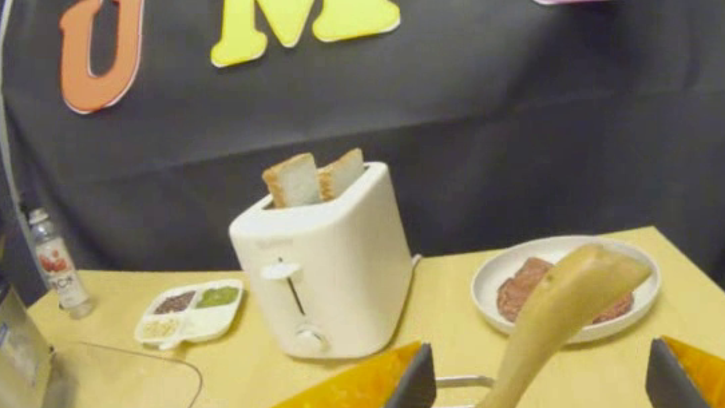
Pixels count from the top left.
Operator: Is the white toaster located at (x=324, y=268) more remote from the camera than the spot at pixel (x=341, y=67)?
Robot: Nope
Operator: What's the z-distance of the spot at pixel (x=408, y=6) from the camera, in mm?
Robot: 623 mm
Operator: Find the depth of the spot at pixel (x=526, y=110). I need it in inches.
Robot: 23.8 in
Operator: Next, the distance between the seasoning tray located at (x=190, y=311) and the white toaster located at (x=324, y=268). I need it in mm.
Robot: 303 mm
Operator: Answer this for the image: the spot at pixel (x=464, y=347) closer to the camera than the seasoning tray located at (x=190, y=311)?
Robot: Yep
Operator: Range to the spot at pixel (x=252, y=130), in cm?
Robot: 74.3 cm
